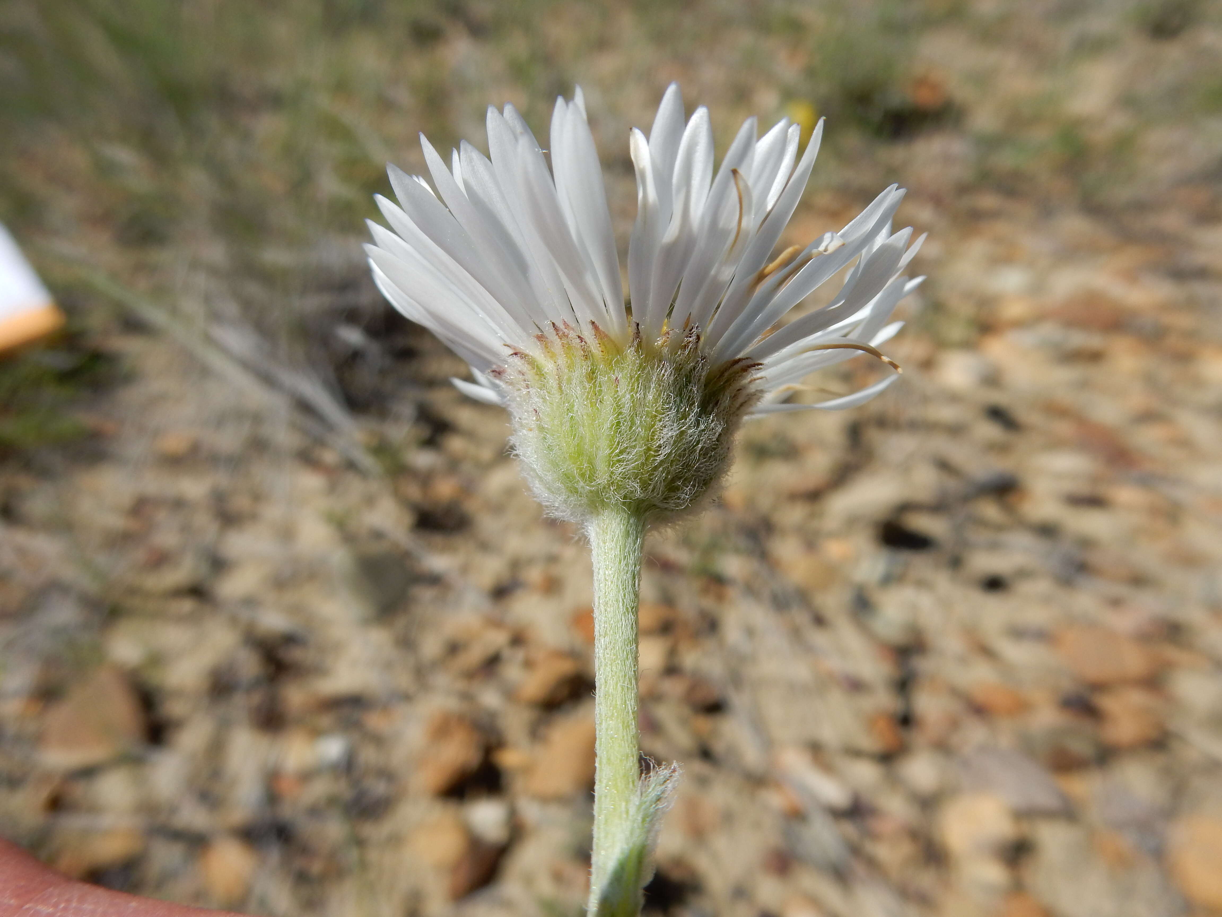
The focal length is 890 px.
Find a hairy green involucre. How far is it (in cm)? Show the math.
Location: (624, 421)
Opposite edges: (515, 421), (740, 421)
Span in pixels = 740 - 515 = 225 px
Physical span ~ 1.5 cm
Distance from the camera = focal length * physical span / span in pixels = 890 * 1.5 / 225 = 5.9 cm
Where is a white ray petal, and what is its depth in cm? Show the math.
Location: (588, 207)
Opposite edges: (559, 99), (620, 334)
Span in pixels = sqrt((620 - 559)**2 + (334 - 99)**2) = 243 px
Physical span ~ 1.4 cm
Distance from the camera = focal length * physical span / span in pixels = 890 * 1.4 / 243 = 5.1 cm
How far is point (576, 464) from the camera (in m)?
0.06
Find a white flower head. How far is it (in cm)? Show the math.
Location: (680, 314)
Opposite edges: (372, 265), (899, 324)
Span in pixels = sqrt((899 - 372)**2 + (324 - 265)**2) = 530 px
Physical span ~ 3.4 cm
Distance from the camera = focal length * physical span / span in pixels = 890 * 3.4 / 530 = 5.7 cm
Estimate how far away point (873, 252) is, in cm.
5.6
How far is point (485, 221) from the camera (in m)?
0.06
